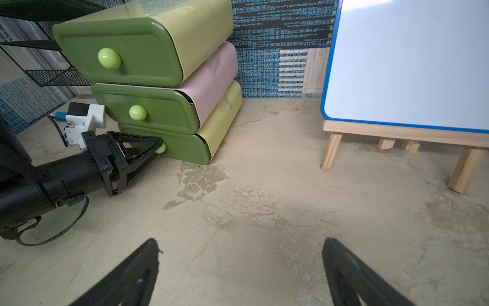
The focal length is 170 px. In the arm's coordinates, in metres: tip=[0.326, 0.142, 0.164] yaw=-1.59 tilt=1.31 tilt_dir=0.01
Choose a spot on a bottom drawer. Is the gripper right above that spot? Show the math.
Bottom drawer: at (182, 148)
Going straight down, the gripper lands: below the image
Offset right in the image: about -0.128 m
Offset up in the image: about 0.213 m
Image right, in the arm's axes = (cos(yaw), sin(yaw)) = (cos(-1.59), sin(-1.59)) = (-0.019, -1.000)
Image up, in the arm's axes = (-sin(yaw), cos(yaw)) = (1.000, -0.019)
Move = offset right * image right + offset up * image up = -0.128 * (-0.019, -1.000) + 0.213 * (1.000, -0.019) = (0.215, 0.124) m
Target = tip + move = (0.326, 0.142) + (0.215, 0.124) = (0.541, 0.266) m
Distance to move = sqrt(0.215^2 + 0.124^2) = 0.248 m
Lined up (within 0.02 m)? 0.248 >= 0.02, so no
